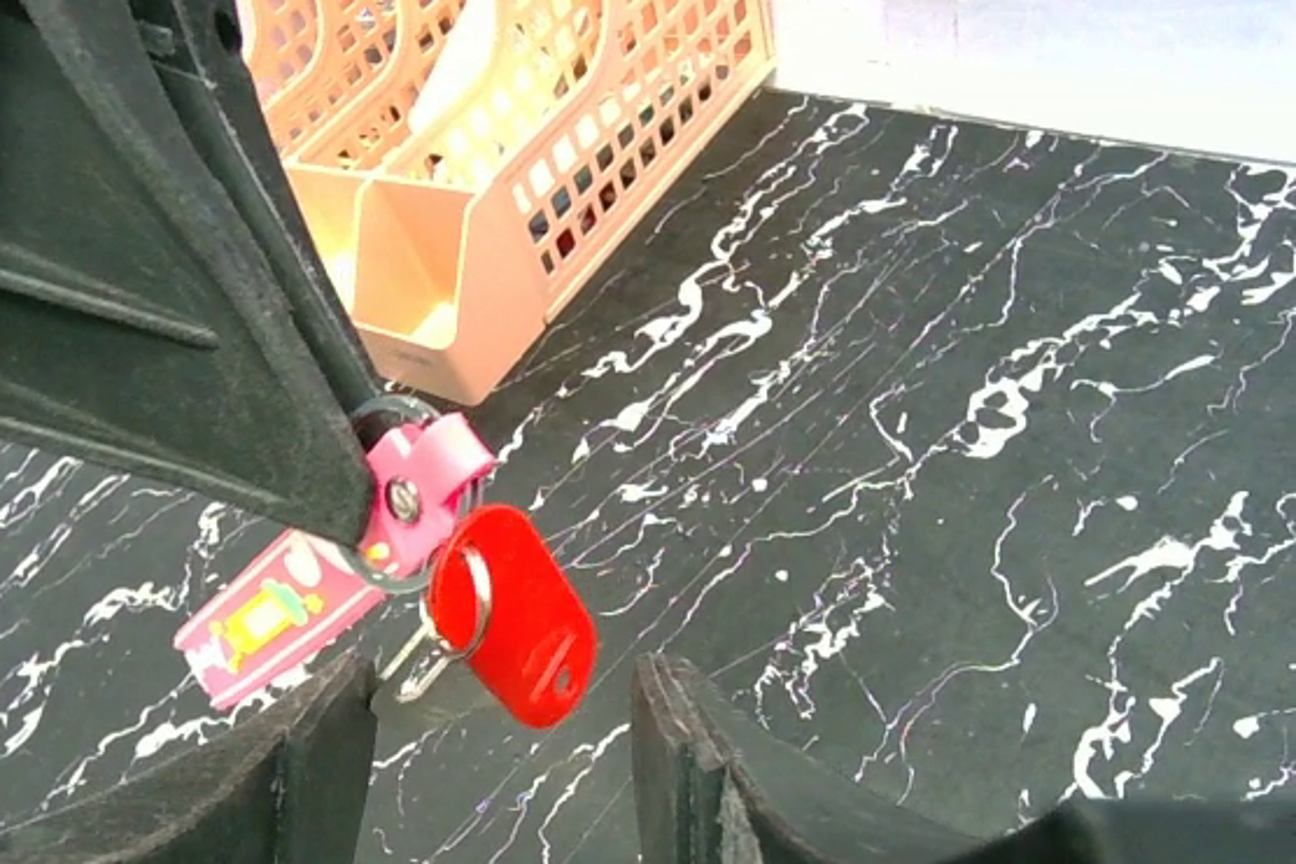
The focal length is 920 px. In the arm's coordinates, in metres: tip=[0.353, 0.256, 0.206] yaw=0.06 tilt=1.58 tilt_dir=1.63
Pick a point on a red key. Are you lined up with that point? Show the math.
Red key: pixel (516, 613)
Where the gripper would land if it went straight down: (502, 668)
Error right in the picture ~ 0.006 m
Error up in the picture ~ 0.002 m
Picture right, in the arm's axes = (cos(yaw), sin(yaw)) = (cos(0.06), sin(0.06)) = (0.998, 0.060)
Picture up, in the arm's axes = (-sin(yaw), cos(yaw)) = (-0.060, 0.998)
Move = error right * picture right + error up * picture up = 0.006 * (0.998, 0.060) + 0.002 * (-0.060, 0.998) = (0.006, 0.002) m
New position = tip + move = (0.353, 0.256) + (0.006, 0.002) = (0.359, 0.258) m
Distance to move = sqrt(0.006**2 + 0.002**2) = 0.006 m
Lined up (within 0.02 m)? 0.006 < 0.02, so yes
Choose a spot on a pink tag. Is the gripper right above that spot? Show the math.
Pink tag: pixel (283, 622)
Where the gripper would land if it went straight down: (502, 668)
Error right in the picture ~ -0.040 m
Error up in the picture ~ 0.014 m
Picture right, in the arm's axes = (cos(yaw), sin(yaw)) = (cos(0.06), sin(0.06)) = (0.998, 0.060)
Picture up, in the arm's axes = (-sin(yaw), cos(yaw)) = (-0.060, 0.998)
Move = error right * picture right + error up * picture up = -0.040 * (0.998, 0.060) + 0.014 * (-0.060, 0.998) = (-0.041, 0.012) m
New position = tip + move = (0.353, 0.256) + (-0.041, 0.012) = (0.312, 0.268) m
Distance to move = sqrt((-0.041)**2 + 0.012**2) = 0.043 m
Lined up (within 0.02 m)? 0.043 >= 0.02, so no
